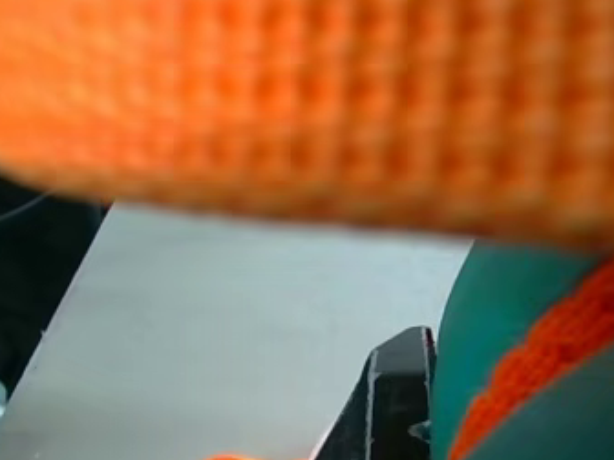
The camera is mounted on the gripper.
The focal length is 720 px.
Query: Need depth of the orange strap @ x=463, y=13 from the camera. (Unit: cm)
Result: 5.4 cm.
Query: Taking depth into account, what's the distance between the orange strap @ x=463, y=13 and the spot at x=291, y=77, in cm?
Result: 1.4 cm.
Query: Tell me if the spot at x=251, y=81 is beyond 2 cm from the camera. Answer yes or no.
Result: Yes.
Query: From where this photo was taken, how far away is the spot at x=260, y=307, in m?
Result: 0.303 m.
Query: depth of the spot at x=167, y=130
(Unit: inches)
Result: 2.4 in.
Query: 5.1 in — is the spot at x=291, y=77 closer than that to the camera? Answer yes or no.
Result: Yes.
